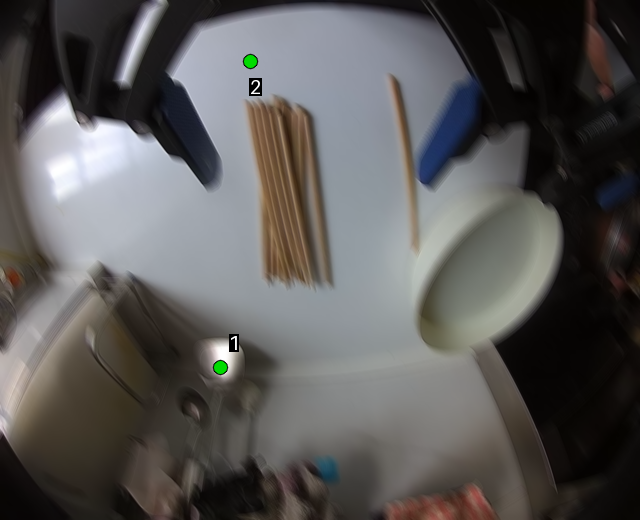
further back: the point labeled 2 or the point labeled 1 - The point labeled 1
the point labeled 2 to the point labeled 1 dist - 46 cm
